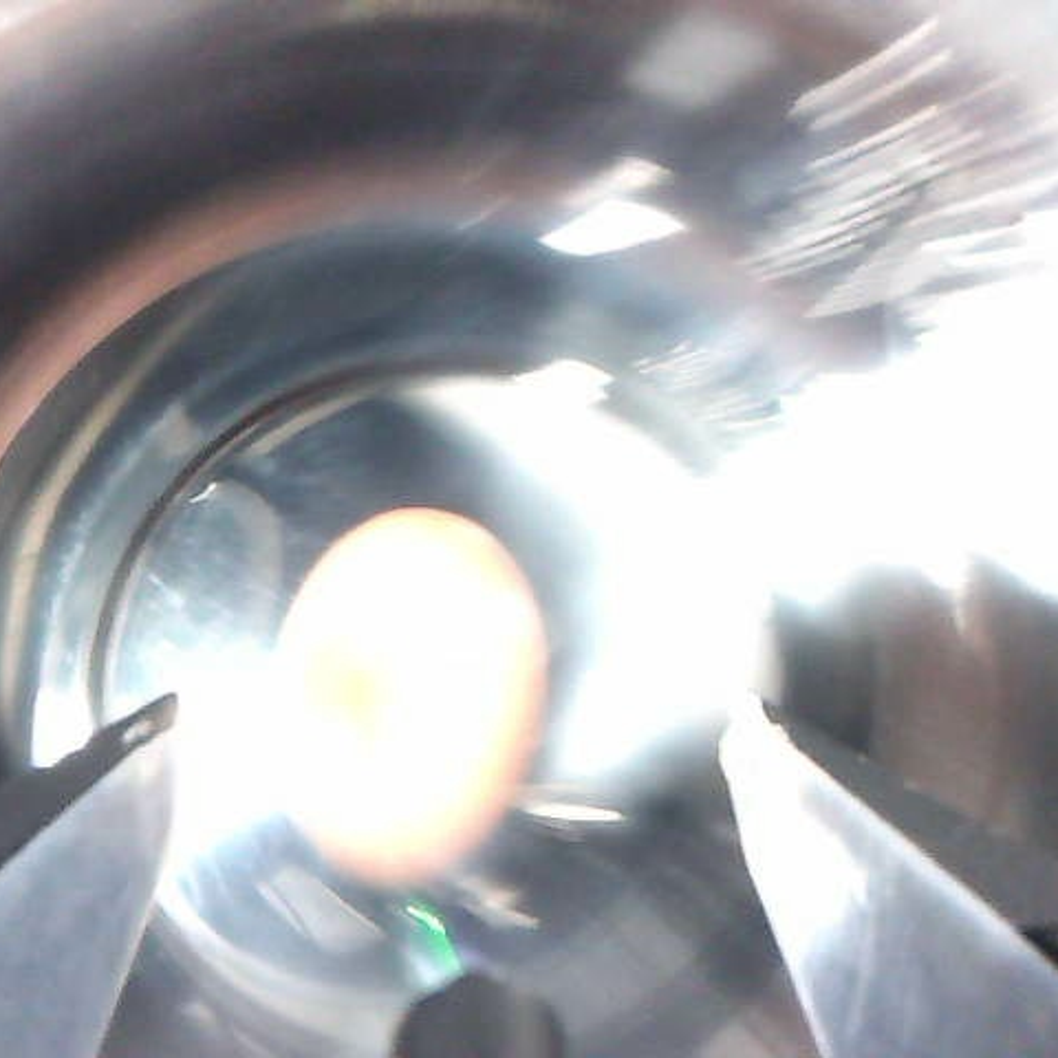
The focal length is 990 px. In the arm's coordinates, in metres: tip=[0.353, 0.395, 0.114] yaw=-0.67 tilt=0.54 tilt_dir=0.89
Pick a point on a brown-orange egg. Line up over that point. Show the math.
Brown-orange egg: at (413, 686)
Going straight down, the gripper lands at: (454, 708)
Error right in the picture ≈ -0.009 m
Error up in the picture ≈ 0.005 m
Picture right, in the arm's axes = (cos(yaw), sin(yaw)) = (cos(-0.67), sin(-0.67)) = (0.784, -0.621)
Picture up, in the arm's axes = (-sin(yaw), cos(yaw)) = (0.621, 0.784)
Move = error right · picture right + error up · picture up = -0.009 · (0.784, -0.621) + 0.005 · (0.621, 0.784) = (-0.004, 0.010) m
New position = tip + move = (0.353, 0.395) + (-0.004, 0.010) = (0.349, 0.405) m
Length of the move = √((-0.004)² + 0.010²) = 0.011 m
Lined up before moving (within 0.02 m)? 0.011 < 0.02, so yes
